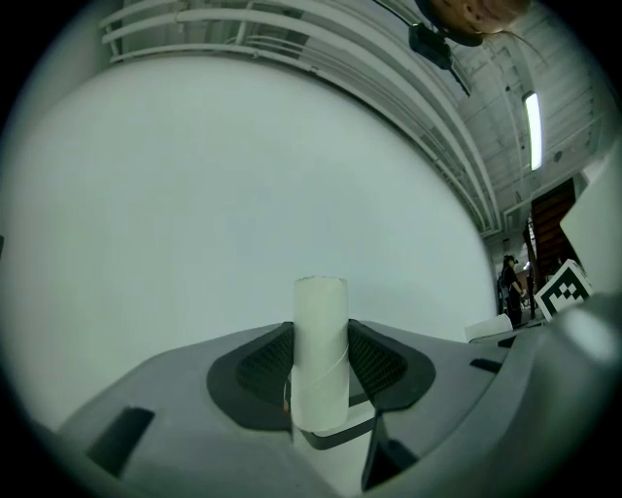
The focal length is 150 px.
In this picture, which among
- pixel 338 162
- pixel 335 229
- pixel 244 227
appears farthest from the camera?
pixel 338 162

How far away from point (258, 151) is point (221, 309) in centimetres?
29.2

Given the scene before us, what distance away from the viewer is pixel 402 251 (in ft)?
1.116

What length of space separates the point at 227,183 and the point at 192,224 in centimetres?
8.8

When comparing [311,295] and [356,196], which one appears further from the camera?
[356,196]

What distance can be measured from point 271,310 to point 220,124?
0.399m

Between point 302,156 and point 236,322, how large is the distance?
1.124 feet

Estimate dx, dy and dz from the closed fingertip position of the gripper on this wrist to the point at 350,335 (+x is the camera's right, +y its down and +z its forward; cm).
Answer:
(2.0, 1.3, -0.8)

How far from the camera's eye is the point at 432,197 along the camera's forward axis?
0.616m

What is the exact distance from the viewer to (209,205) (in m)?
0.189

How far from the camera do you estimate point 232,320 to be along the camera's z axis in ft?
0.534

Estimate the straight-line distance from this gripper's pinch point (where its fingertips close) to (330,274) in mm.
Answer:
130

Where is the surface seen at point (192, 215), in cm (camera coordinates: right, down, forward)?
(-17.4, -4.9, 17.5)

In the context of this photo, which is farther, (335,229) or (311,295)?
(335,229)

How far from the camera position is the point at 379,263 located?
292 mm

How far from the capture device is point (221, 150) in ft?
0.728

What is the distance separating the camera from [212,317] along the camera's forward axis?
0.502 feet

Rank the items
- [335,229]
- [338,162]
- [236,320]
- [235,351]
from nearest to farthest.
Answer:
[235,351], [236,320], [335,229], [338,162]

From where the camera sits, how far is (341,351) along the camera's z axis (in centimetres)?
9.7

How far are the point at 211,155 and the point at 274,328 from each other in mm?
303

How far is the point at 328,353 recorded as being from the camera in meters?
0.095

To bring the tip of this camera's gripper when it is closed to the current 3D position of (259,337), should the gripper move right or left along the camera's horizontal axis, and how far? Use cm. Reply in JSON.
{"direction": "left", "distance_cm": 4.2}

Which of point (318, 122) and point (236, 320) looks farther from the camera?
point (318, 122)

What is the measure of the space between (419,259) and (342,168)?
1.075ft

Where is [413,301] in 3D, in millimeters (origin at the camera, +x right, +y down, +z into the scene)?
(244, 127, 307)

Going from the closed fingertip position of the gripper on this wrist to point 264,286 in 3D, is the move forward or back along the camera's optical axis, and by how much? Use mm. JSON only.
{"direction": "forward", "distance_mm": 83}

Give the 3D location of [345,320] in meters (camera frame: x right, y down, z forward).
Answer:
(0.025, 0.055, 0.105)
